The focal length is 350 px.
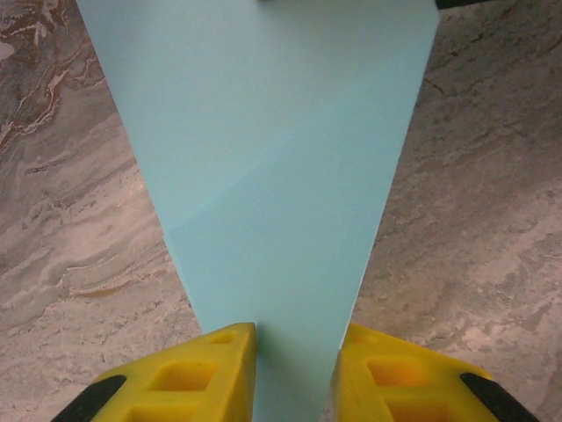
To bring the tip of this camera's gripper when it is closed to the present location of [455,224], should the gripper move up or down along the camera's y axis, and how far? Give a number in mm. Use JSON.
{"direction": "up", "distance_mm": 31}

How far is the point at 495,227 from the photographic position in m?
0.101

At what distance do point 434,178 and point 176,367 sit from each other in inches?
3.45

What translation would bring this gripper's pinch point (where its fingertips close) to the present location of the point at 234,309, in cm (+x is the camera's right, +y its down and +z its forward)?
(-1.7, -0.5, 1.1)

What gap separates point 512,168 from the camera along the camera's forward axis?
0.101 m

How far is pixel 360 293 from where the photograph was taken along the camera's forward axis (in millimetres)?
110

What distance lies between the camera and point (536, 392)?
3.86 inches

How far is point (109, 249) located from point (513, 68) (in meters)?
0.150

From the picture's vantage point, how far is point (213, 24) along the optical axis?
0.104 m

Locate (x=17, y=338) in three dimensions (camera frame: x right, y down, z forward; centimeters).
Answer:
(-11.0, 5.2, 14.0)

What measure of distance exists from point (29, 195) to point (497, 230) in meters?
0.173

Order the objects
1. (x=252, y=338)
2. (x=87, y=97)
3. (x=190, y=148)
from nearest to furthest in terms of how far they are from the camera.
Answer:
(x=252, y=338)
(x=190, y=148)
(x=87, y=97)

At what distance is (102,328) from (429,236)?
123 millimetres

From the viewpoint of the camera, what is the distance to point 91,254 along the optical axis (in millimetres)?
133

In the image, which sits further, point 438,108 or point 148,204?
point 148,204

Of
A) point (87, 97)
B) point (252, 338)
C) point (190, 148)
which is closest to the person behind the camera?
point (252, 338)

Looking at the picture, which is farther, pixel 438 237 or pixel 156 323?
pixel 156 323

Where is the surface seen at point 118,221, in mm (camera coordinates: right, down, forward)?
(-64, 4, 130)

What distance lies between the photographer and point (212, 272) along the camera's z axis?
0.110 metres

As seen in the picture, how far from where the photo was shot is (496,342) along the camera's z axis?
0.330 feet

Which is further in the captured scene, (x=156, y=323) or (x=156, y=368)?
(x=156, y=323)

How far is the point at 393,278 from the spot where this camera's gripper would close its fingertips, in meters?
0.038

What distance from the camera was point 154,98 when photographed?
0.401ft

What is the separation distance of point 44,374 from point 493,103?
0.189 metres

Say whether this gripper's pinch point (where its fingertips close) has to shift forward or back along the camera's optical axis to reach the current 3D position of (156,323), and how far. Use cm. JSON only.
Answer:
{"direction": "forward", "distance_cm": 3.3}

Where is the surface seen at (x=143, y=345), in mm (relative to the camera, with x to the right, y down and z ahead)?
(-52, 49, 127)
